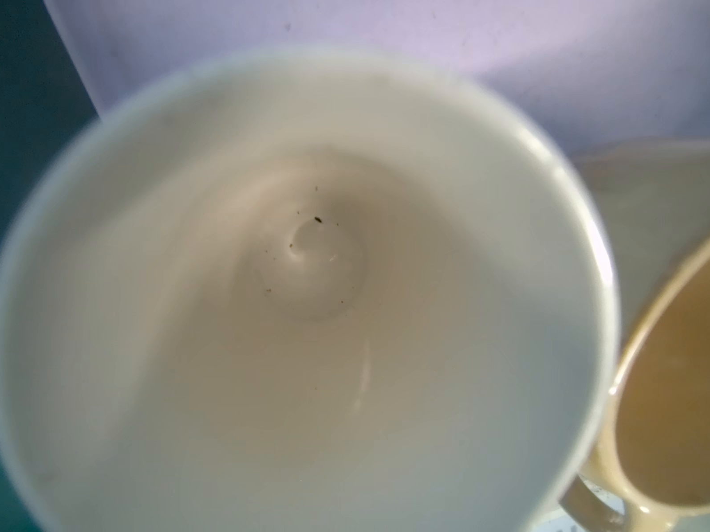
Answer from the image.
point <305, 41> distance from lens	4.6 in.
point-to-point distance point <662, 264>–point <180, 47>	6.1 in.
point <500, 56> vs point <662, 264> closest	Point <662, 264>.
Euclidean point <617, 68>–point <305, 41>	5.1 in.
